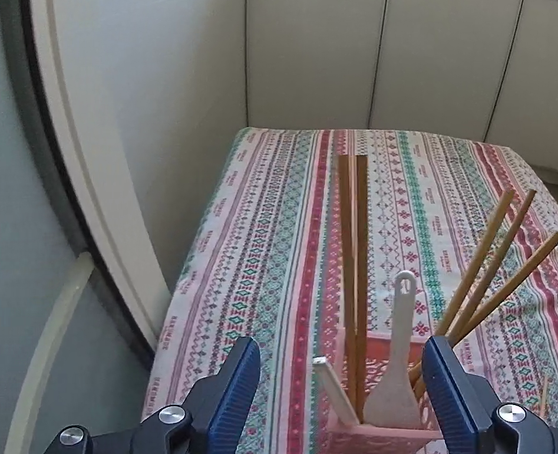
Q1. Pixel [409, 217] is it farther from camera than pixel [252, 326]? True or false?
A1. True.

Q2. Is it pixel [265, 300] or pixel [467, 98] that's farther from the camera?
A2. Pixel [467, 98].

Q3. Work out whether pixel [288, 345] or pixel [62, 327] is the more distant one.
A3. Pixel [288, 345].

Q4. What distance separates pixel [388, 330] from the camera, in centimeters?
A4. About 35.2cm.

